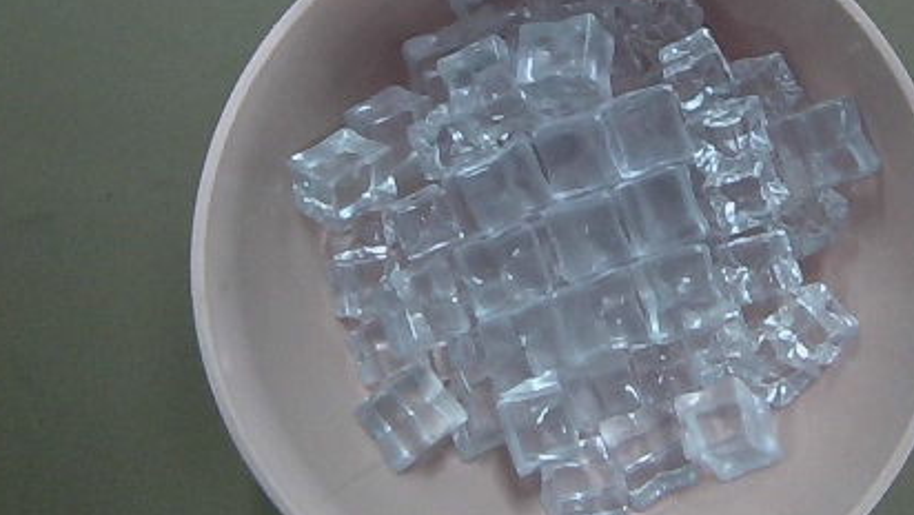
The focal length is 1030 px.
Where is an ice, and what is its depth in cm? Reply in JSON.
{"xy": [409, 413], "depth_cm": 31.9}
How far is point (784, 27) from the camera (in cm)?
30.6
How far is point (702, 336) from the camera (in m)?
0.313
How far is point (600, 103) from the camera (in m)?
0.305
